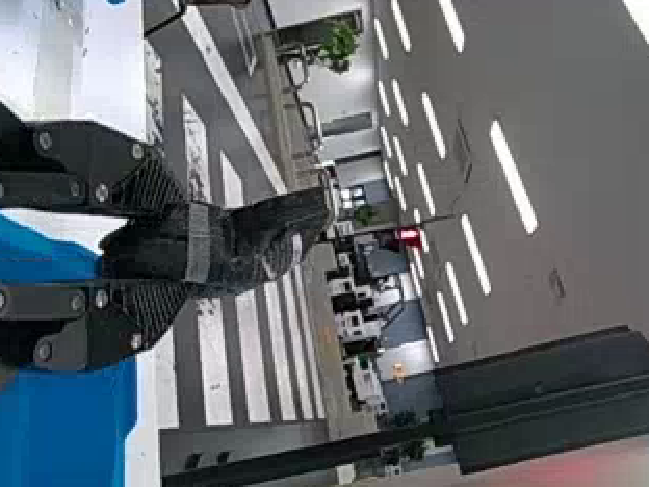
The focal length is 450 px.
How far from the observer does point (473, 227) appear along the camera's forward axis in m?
6.321

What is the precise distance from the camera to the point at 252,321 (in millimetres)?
3698

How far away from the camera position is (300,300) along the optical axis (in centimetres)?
616.0

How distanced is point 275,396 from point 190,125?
90.01 inches

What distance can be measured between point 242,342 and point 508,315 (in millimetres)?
3664

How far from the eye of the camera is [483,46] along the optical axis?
15.102 feet

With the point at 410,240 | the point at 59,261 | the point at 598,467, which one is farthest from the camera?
the point at 410,240

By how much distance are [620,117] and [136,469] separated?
318.8cm

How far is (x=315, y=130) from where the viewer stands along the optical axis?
8135 millimetres

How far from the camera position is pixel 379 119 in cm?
805.9

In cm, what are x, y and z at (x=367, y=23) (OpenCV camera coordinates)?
(71.0, -364.3, 744.9)

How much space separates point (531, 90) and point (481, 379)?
3.151 meters

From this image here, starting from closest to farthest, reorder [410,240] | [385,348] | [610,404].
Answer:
[610,404] < [410,240] < [385,348]

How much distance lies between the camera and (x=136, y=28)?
711mm

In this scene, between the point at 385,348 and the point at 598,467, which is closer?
the point at 598,467

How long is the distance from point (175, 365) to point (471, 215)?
5000 millimetres

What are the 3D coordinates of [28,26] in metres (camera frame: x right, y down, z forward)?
(-0.288, -0.212, 0.442)

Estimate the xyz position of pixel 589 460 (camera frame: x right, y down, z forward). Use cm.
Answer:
(117.4, 96.3, 195.7)

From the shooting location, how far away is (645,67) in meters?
2.427

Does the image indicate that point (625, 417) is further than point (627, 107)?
No

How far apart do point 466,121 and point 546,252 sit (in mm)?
2131

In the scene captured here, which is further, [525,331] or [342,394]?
[342,394]

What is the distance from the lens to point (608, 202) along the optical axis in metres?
3.019
